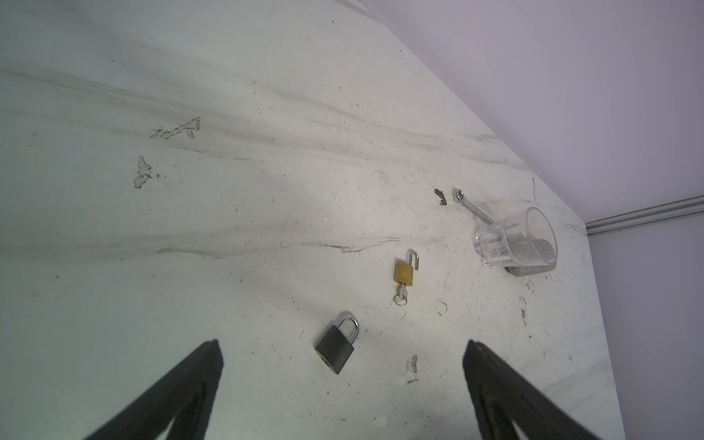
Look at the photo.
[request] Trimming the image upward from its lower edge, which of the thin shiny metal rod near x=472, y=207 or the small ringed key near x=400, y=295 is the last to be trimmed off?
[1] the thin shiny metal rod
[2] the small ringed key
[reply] 1
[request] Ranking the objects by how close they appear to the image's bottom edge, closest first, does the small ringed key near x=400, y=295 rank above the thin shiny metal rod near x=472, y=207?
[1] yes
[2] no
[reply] 1
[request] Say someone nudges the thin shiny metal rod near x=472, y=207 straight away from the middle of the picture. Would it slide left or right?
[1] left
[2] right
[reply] 2
